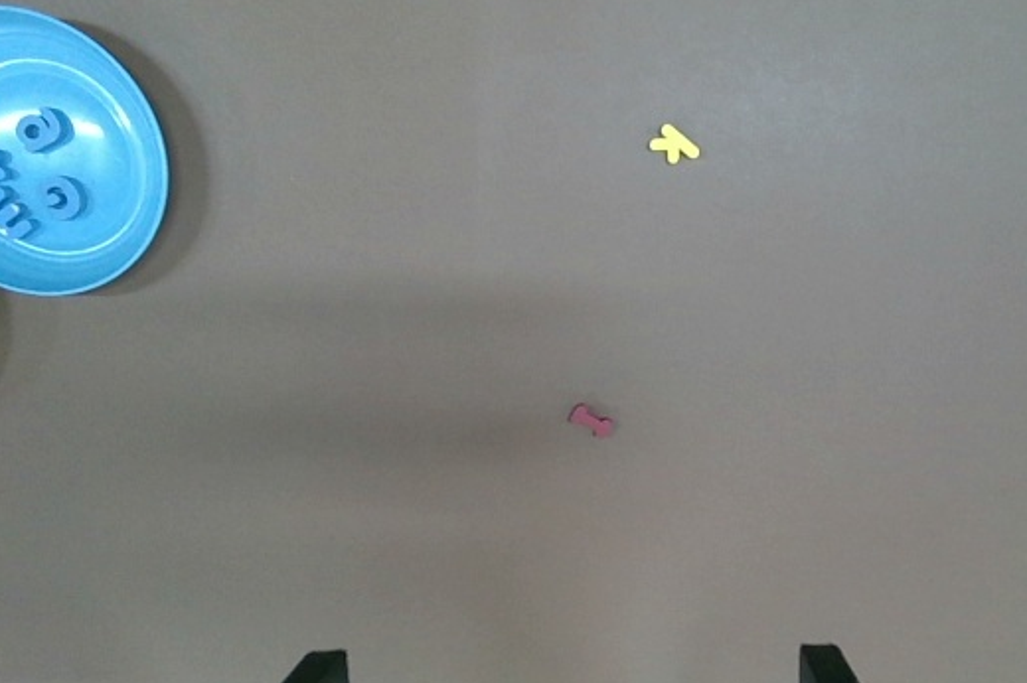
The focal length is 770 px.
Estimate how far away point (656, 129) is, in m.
0.569
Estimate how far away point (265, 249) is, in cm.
58.5
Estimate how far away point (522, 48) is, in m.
0.552
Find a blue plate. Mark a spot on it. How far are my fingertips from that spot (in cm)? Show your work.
Where the fingertips would meet: pixel (574, 660), depth ~ 16.4 cm
Blue plate: pixel (78, 160), depth ~ 56.0 cm
Forward = object depth - fingertip depth = 56.0 - 16.4 = 39.6 cm
Right of the fingertips ~ -39.4 cm
Down from the fingertips ~ -22.4 cm
Straight-line distance = sqrt(forward**2 + right**2 + down**2) = sqrt(39.6**2 + (-39.4)**2 + (-22.4)**2) = 60.2 cm
